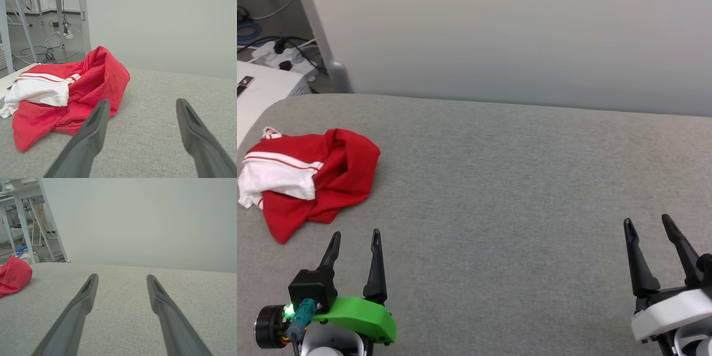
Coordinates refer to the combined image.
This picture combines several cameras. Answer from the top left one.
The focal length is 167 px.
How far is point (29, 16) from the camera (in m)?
2.490
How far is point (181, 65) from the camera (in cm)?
68.0
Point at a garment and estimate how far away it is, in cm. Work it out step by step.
Location: (70, 95)
Opposite edges: (12, 120), (124, 67)
Span in the image = sqrt((124 - 12)**2 + (120 - 67)**2) = 124 px
Physical span ~ 19.1 cm
Distance from the camera = focal length * physical span / span in the image = 167 * 19.1 / 124 = 25.7 cm
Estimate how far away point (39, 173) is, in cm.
20.6
